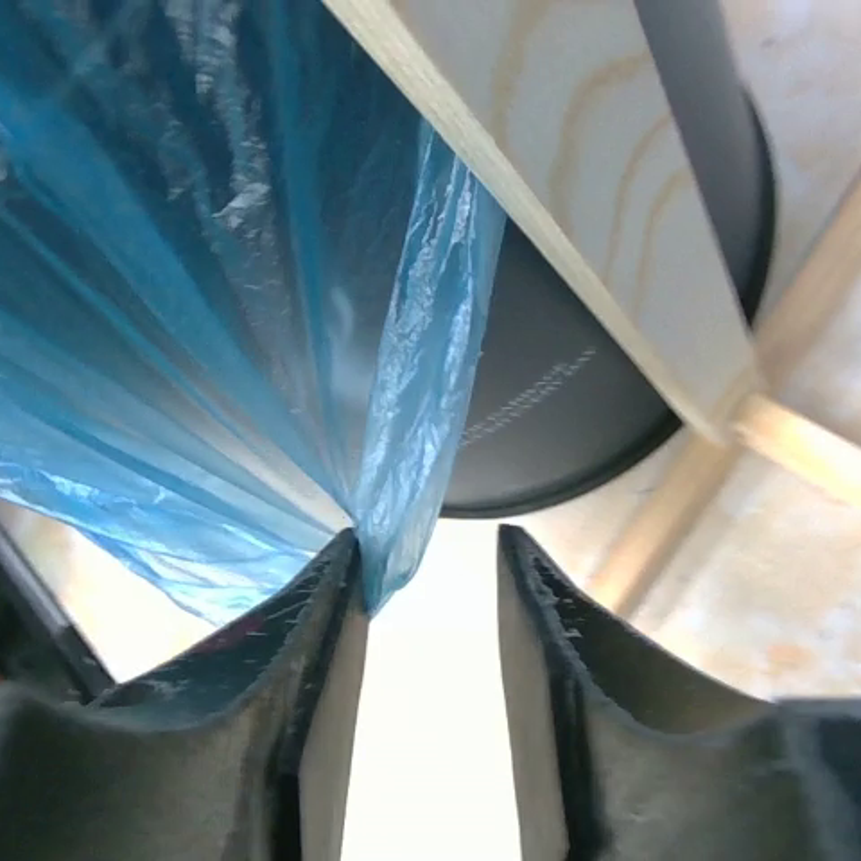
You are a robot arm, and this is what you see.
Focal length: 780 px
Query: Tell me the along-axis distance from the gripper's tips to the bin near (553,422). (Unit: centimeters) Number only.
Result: 7.3
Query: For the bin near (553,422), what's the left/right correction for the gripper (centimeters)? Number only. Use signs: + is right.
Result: +3.4
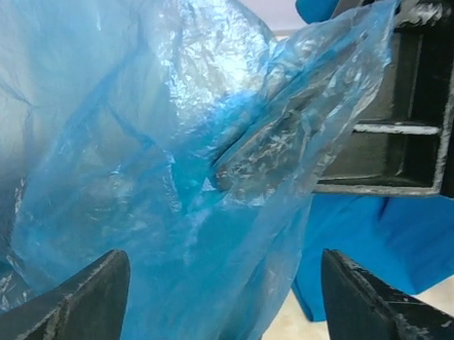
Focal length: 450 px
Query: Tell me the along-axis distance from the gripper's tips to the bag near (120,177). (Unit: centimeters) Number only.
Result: 2.6
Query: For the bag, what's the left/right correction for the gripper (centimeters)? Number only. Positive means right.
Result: -3.7
